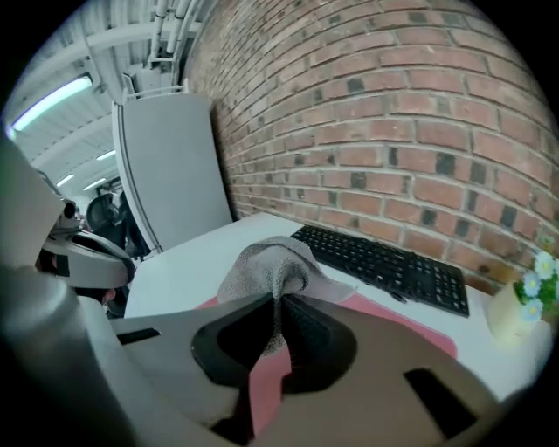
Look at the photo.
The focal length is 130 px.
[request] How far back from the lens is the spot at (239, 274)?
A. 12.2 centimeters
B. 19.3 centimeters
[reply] A.
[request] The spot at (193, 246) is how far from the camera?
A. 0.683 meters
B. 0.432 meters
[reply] B.
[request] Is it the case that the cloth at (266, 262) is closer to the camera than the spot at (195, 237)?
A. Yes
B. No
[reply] A.
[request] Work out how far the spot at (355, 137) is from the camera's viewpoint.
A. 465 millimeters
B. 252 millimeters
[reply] B.
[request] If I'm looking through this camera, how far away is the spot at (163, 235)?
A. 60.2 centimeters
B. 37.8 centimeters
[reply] A.
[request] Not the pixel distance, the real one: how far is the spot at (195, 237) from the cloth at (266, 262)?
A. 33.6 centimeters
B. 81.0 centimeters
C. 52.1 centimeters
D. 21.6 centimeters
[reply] B.
